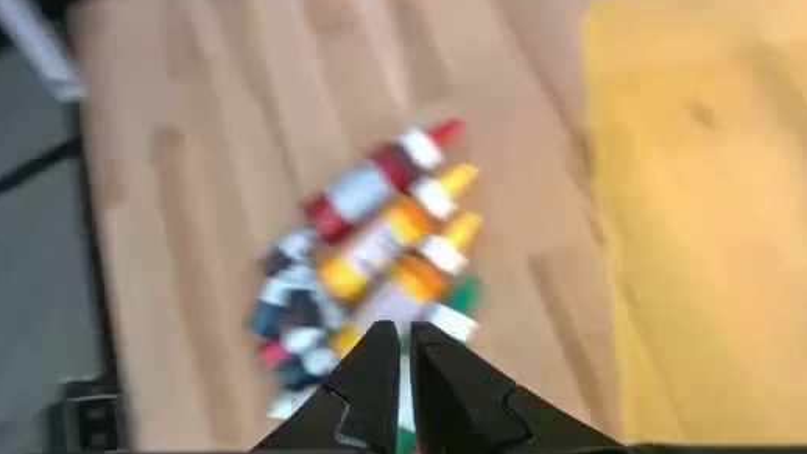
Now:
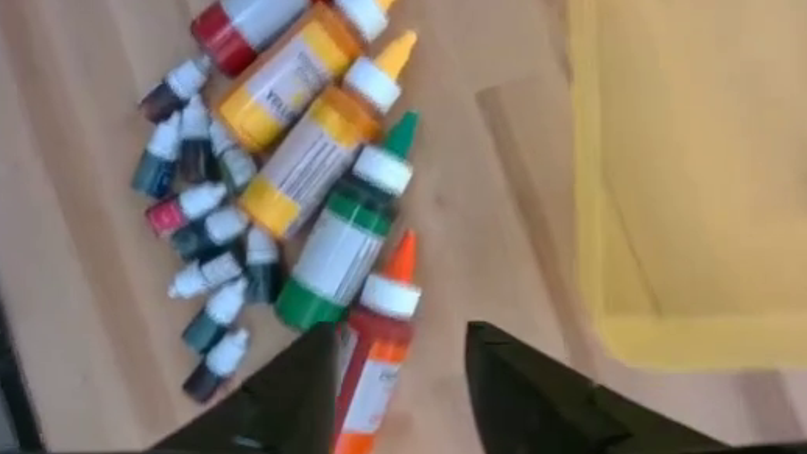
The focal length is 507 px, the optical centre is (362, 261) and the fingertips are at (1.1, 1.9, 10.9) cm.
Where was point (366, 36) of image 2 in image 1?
[437, 218]
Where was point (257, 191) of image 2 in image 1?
[345, 335]
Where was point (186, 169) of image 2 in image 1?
[291, 313]
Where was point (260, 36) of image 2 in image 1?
[354, 215]
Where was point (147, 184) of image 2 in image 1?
[258, 326]
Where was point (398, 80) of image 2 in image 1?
[463, 253]
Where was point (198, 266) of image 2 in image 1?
[293, 392]
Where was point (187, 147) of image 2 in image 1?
[292, 296]
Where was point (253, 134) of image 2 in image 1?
[344, 290]
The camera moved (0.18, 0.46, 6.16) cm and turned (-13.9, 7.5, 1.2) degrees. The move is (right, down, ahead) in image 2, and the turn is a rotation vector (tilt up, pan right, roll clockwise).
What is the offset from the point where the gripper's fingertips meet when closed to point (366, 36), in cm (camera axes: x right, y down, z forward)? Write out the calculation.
In image 1: (437, 218)
Lens distortion: small
With the camera's turn undone = (437, 218) rotated by (13.9, -7.5, -1.2) degrees = (370, 89)
Parallax in y = 89 - 36 = 53 px
Pixels from centre = 89 - 261 = -172 px
Depth = (focal length * move down - pixels from centre * move ahead) / parallax = (507 * 0.46 - (-172) * 6.16) / 53 = (233.22 - (-1059.52)) / 53 = 1292.74 / 53 = 24.4 cm
Right of the camera = (x - centre x) * depth / focal length = (366 - 362) * 24.4 / 507 = 0.2 cm
Down from the camera = (y - centre y) * depth / focal length = (36 - 261) * 24.4 / 507 = -10.8 cm
Offset = (right, down, depth) - fingertips = (0.2, -10.8, 24.4) - (1.1, 1.9, 10.9) = (-0.9, -12.7, 13.5) cm
Between the fingers? no
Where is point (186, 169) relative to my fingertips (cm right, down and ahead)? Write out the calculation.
In image 1: (291, 313)
Lens distortion: small
With the camera's turn undone = (291, 313) rotated by (13.9, -7.5, -1.2) degrees = (221, 191)
Parallax in x = 221 - 186 = 35 px
Pixels from centre = 221 - 362 = -141 px
Depth = (focal length * move right - pixels from centre * move ahead) / parallax = (507 * 0.18 - (-141) * 6.16) / 35 = (91.26 - (-868.56)) / 35 = 959.82 / 35 = 27.4 cm
Right of the camera = (x - centre x) * depth / focal length = (186 - 362) * 27.4 / 507 = -9.5 cm
Down from the camera = (y - centre y) * depth / focal length = (169 - 261) * 27.4 / 507 = -5.0 cm
Offset = (right, down, depth) - fingertips = (-9.5, -5.0, 27.4) - (1.1, 1.9, 10.9) = (-10.6, -6.9, 16.5) cm
Between the fingers? no
